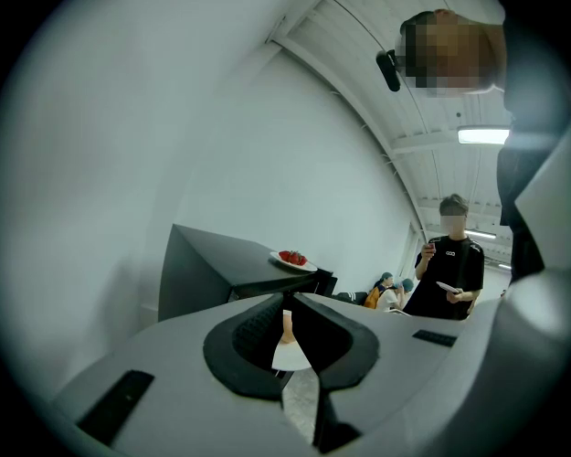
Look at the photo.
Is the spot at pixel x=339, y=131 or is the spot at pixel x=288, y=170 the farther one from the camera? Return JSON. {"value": "spot at pixel x=339, y=131"}
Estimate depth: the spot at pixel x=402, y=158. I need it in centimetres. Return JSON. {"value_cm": 171.7}
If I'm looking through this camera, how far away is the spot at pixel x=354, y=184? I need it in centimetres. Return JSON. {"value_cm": 146.6}
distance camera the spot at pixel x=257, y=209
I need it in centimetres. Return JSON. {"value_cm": 94.3}
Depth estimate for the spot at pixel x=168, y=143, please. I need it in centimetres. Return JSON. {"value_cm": 57.7}
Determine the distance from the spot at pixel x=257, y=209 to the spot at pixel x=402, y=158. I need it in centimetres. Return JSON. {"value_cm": 248.4}
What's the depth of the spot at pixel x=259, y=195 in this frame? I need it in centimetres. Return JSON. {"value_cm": 93.5}
